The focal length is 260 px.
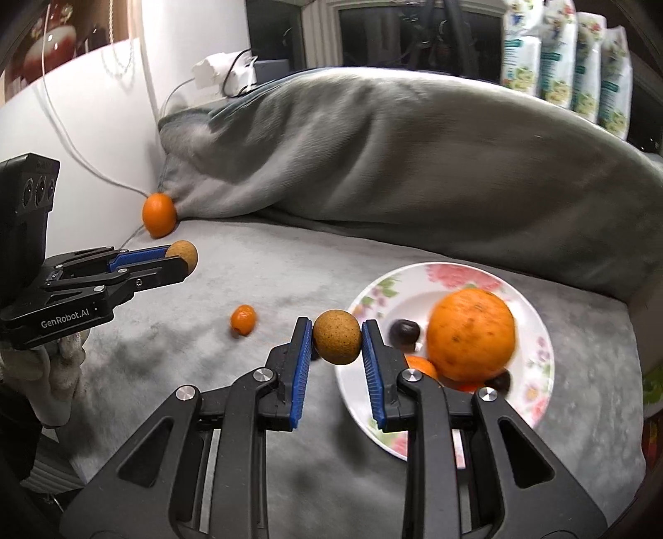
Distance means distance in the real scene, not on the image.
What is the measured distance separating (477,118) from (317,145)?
0.165m

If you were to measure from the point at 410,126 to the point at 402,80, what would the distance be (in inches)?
1.88

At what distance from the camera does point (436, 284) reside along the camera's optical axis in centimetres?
22.3

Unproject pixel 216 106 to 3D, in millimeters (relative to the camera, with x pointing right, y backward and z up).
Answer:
(-169, -292, 225)

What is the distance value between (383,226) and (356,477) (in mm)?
260

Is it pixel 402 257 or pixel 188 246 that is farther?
pixel 402 257

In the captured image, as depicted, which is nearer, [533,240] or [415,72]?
[415,72]

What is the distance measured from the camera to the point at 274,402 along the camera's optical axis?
0.068 metres

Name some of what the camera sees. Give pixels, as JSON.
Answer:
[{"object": "floral plate", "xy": [534, 398]}]

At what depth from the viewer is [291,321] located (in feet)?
0.762

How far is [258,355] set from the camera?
0.679ft

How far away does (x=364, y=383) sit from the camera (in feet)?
0.531

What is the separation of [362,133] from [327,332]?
7.76 inches

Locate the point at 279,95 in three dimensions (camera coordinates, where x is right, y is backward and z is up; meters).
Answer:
(-0.061, -0.243, 0.191)

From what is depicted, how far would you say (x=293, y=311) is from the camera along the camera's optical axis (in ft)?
0.787

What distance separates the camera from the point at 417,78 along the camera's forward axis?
18.4 cm

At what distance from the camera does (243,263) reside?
297mm

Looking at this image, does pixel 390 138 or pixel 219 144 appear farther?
pixel 219 144
